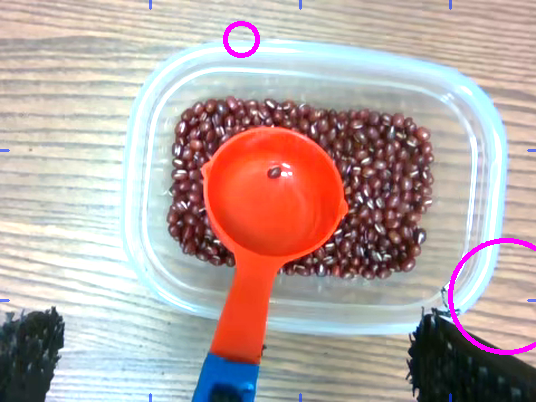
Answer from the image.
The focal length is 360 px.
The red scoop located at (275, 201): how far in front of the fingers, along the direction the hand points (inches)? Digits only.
3.6
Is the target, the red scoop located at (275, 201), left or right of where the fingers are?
right
